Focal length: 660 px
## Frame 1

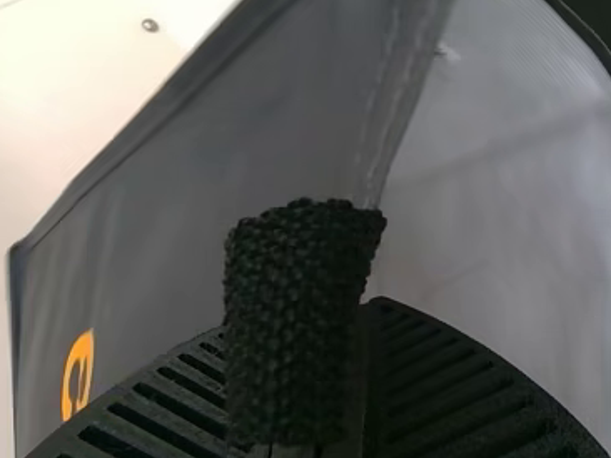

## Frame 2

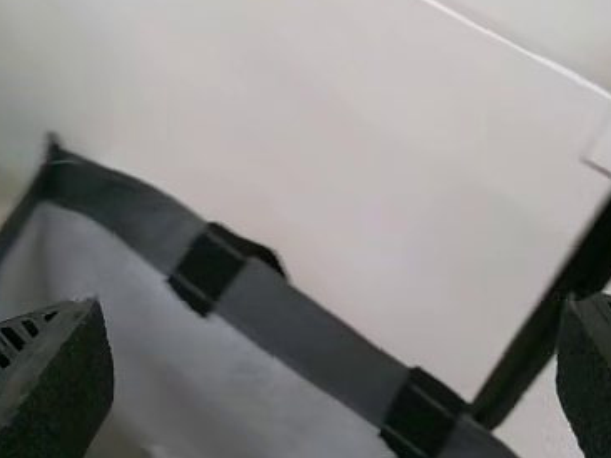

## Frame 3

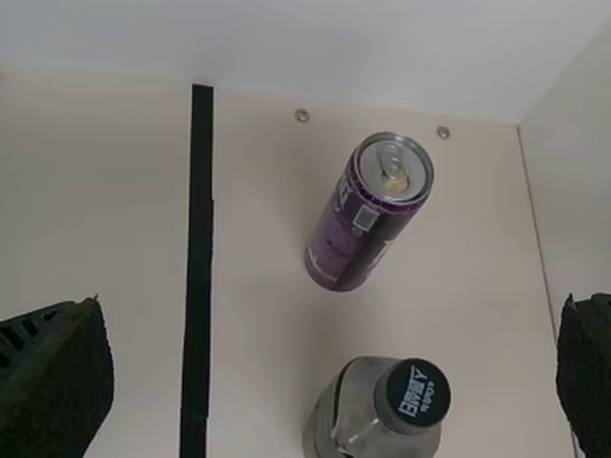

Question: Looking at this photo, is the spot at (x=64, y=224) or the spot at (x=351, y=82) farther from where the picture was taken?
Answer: the spot at (x=351, y=82)

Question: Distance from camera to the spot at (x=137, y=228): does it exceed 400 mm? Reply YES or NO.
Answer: YES

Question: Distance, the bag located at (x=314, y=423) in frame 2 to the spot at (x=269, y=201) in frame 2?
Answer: 459 mm

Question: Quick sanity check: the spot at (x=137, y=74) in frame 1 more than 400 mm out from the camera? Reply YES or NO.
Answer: YES

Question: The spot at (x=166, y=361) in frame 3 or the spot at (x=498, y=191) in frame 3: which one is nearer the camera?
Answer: the spot at (x=166, y=361) in frame 3

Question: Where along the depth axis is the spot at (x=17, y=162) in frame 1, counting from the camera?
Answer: 560 mm

